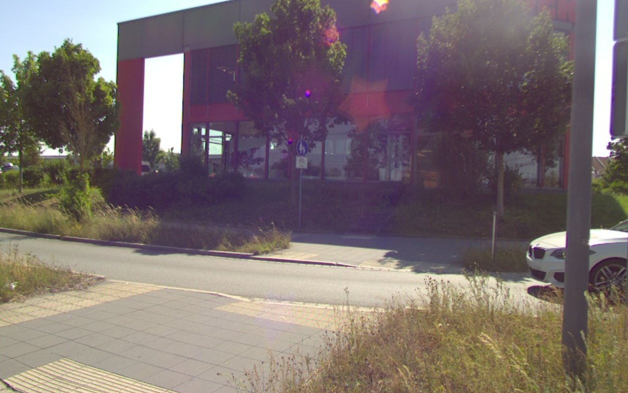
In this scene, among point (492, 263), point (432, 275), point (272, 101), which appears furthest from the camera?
point (272, 101)

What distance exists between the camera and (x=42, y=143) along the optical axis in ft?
94.4

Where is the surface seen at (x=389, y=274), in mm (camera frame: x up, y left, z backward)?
(-1435, -1411, -9732)

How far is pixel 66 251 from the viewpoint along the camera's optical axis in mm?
11246

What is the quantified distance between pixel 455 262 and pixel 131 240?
8.35 metres

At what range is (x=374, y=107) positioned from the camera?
25.8 m

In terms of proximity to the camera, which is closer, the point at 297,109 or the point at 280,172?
the point at 297,109

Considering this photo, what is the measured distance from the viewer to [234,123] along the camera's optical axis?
2949 centimetres

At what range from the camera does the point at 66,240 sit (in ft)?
45.6

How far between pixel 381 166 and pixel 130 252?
1734 centimetres

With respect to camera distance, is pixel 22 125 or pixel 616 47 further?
pixel 22 125

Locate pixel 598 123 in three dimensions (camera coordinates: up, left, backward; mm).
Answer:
(469, -1847, -3465)

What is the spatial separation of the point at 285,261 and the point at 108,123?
18840mm

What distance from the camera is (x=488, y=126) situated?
52.3ft

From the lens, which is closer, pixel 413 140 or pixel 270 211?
pixel 270 211

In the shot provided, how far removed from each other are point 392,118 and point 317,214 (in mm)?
11637

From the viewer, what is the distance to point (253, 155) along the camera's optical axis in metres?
29.9

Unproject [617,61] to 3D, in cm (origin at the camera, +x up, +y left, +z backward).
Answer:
(123, -282, -495)

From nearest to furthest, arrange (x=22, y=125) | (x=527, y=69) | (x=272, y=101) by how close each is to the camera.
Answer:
1. (x=527, y=69)
2. (x=272, y=101)
3. (x=22, y=125)

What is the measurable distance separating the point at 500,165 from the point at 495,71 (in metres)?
6.32

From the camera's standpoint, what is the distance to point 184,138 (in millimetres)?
31376

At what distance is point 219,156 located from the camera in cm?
3771

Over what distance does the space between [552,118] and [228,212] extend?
12221 mm
